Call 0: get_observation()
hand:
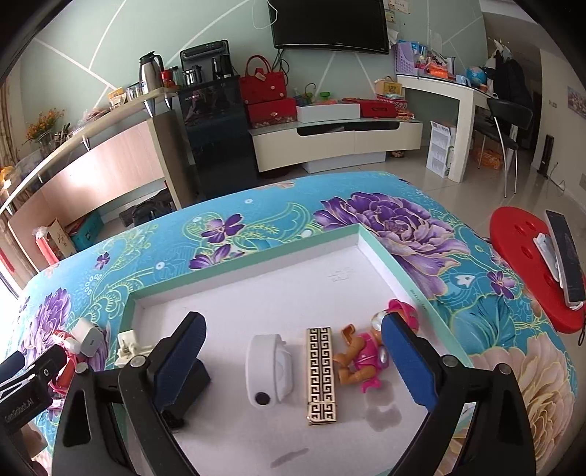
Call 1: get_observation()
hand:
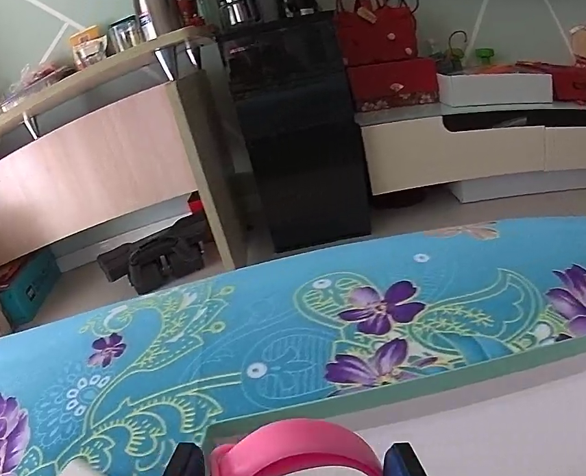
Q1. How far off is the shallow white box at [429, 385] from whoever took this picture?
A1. 0.217 m.

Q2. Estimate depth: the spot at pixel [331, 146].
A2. 1.217 m.

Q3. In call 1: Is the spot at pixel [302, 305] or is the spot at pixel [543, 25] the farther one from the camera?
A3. The spot at pixel [543, 25].

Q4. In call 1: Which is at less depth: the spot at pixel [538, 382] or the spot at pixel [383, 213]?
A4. The spot at pixel [538, 382].

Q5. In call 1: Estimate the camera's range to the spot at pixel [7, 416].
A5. 0.306 m.

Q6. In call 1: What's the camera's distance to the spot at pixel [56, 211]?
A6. 1.397 m.

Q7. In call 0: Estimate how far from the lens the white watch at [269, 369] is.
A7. 0.126 m.

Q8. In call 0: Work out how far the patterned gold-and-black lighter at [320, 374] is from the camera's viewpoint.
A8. 0.147 m.

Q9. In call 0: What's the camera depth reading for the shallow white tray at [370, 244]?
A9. 0.239 m.

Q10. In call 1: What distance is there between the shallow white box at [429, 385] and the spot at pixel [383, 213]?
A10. 1.247 m.

